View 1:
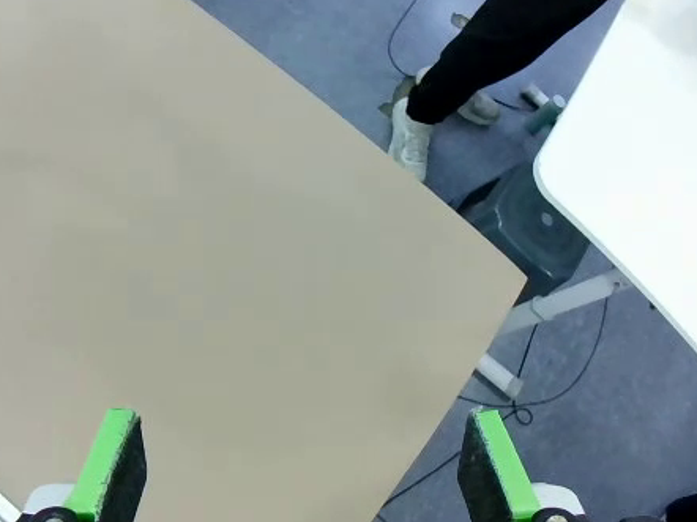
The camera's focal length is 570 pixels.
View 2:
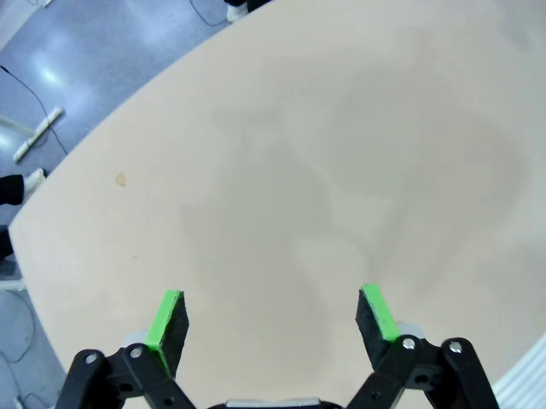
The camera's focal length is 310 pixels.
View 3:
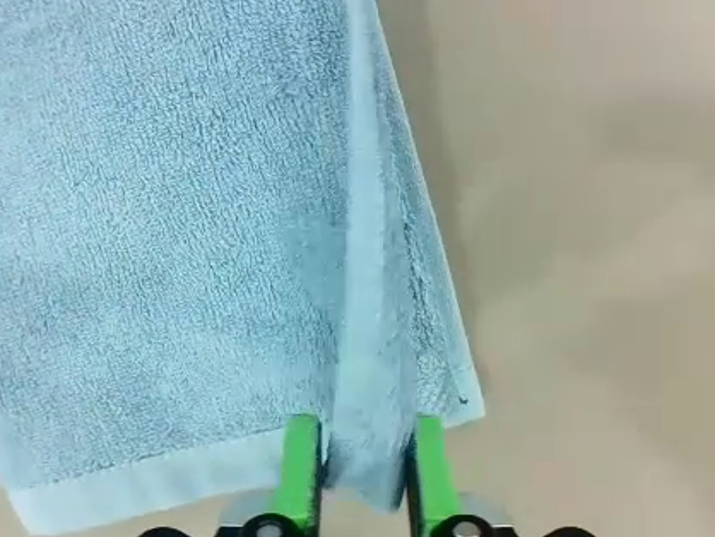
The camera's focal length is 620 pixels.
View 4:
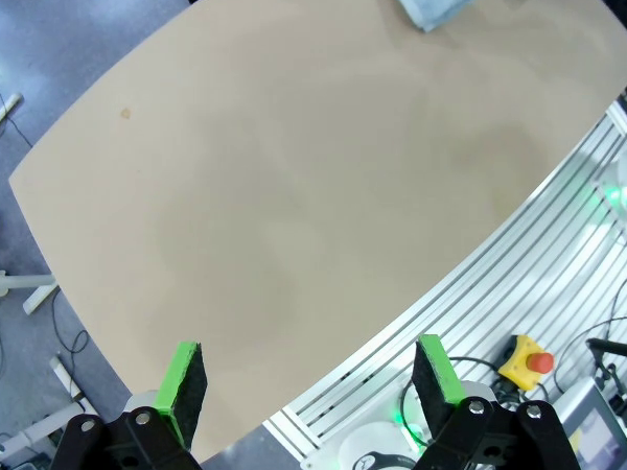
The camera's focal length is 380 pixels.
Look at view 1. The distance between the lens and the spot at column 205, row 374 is 58.4 centimeters.
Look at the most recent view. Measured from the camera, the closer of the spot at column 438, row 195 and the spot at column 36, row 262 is the spot at column 438, row 195.
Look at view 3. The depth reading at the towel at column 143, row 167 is 16.4 centimeters.
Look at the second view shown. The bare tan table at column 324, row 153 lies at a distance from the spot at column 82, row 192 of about 33.1 centimeters.
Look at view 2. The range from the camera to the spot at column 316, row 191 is 33.6 centimeters.
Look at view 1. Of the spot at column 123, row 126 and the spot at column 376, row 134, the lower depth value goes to the spot at column 123, row 126.
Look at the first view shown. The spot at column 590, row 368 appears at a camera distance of 177.1 centimeters.
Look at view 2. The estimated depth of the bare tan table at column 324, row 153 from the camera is 34.0 centimeters.
